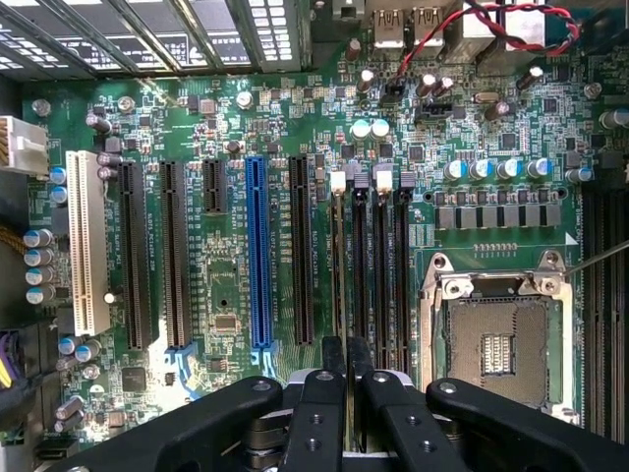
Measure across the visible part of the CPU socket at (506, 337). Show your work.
Actual span ≈ 7.9 cm
Edge pixels: (418, 340), (573, 335)
Apparent span = √((573 − 418)² + (340 − 335)²) = 155 px
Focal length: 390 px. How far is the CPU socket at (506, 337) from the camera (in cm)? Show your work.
Distance from the camera = focal length × actual span ÷ apparent span = 390 × 7.9 ÷ 155 = 19.9 cm
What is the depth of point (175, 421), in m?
0.081
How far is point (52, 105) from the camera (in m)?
0.190
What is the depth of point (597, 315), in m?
0.189
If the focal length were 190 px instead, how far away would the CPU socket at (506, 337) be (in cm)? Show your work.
Distance from the camera = focal length × actual span ÷ apparent span = 190 × 7.9 ÷ 155 = 9.7 cm
